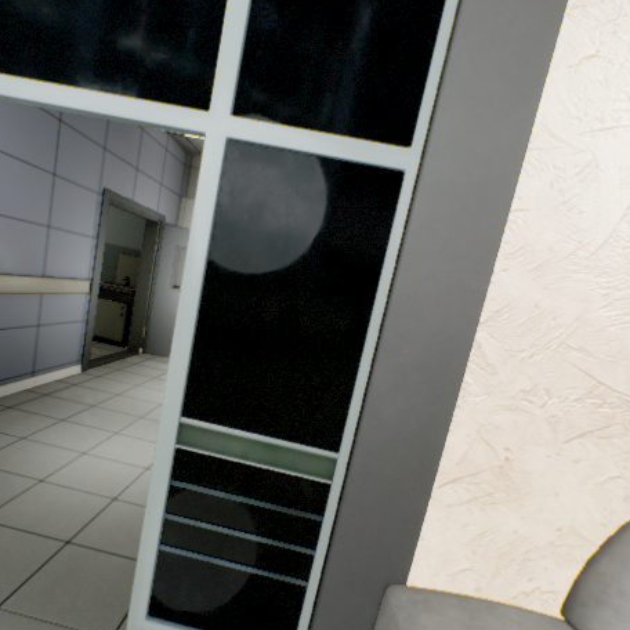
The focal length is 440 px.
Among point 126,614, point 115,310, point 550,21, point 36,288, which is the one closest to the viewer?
point 550,21

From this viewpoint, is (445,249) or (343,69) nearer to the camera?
(445,249)

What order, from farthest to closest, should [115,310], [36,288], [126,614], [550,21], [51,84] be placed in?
[115,310], [36,288], [126,614], [51,84], [550,21]

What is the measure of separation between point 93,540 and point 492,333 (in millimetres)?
2223

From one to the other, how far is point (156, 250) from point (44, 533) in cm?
520

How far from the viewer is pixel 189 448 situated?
1.64 m

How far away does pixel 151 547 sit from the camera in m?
1.65

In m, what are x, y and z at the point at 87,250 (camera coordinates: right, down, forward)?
(-2.59, -0.71, 4.98)

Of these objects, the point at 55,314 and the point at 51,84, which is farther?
the point at 55,314

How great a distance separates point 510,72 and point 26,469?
3.32 meters

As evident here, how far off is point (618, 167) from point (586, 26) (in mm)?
422

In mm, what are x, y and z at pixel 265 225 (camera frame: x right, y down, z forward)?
(-180, -308, 1609)

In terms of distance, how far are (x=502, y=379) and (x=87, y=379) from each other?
4819 millimetres

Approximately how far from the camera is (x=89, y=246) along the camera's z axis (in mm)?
4995

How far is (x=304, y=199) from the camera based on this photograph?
1599 mm

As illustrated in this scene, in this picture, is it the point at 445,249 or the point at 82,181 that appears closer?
the point at 445,249

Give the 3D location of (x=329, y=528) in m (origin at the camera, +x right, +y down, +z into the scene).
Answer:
(0.05, 0.82, 1.62)

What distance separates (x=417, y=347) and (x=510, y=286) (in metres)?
0.36

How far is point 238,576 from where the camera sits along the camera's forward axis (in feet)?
5.47

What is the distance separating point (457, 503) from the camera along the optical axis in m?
1.54

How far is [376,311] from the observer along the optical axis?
158 centimetres

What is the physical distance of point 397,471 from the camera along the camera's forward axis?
4.98 ft

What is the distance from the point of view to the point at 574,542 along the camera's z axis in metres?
1.53
